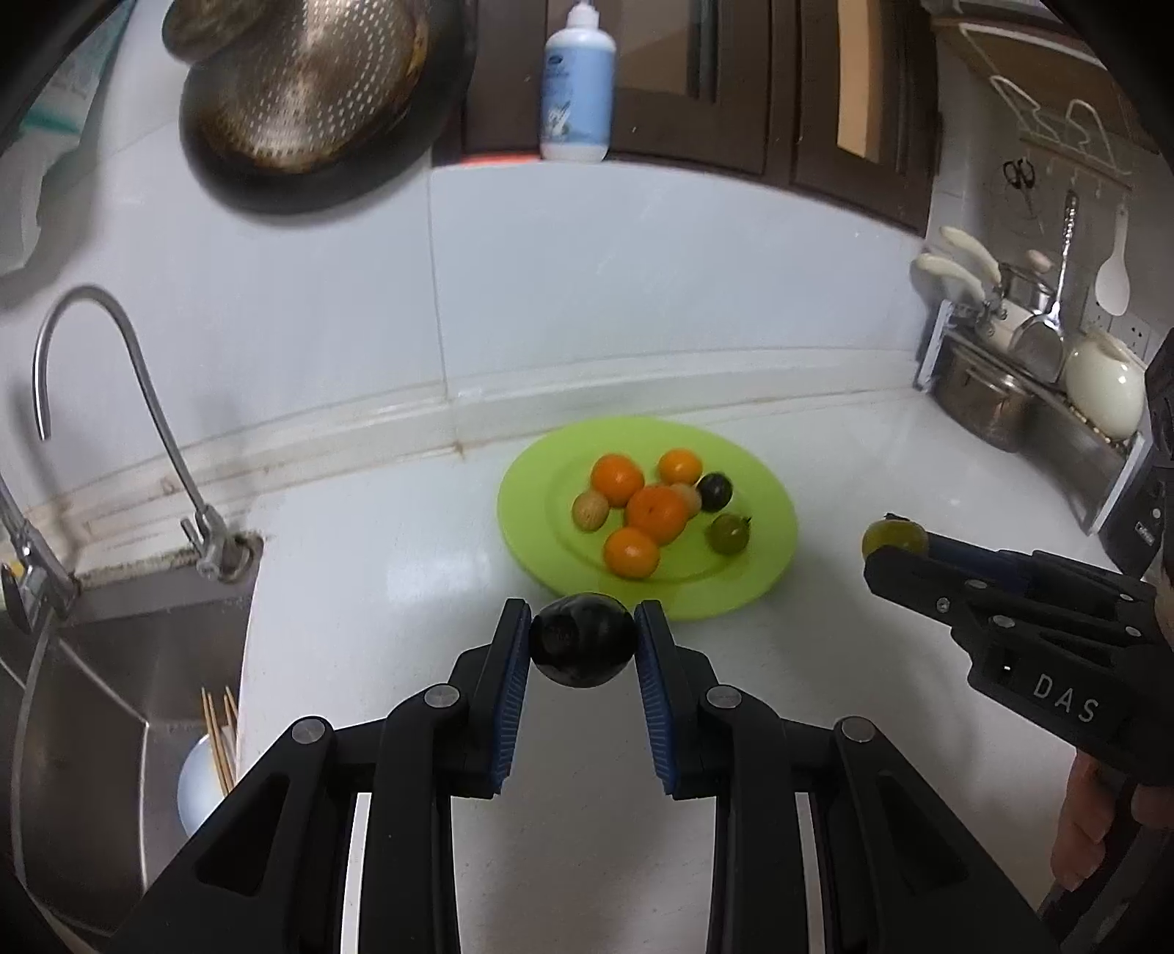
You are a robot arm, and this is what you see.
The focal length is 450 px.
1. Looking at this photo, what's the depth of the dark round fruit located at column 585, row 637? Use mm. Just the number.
104
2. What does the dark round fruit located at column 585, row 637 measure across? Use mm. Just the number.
26
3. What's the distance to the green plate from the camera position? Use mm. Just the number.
273
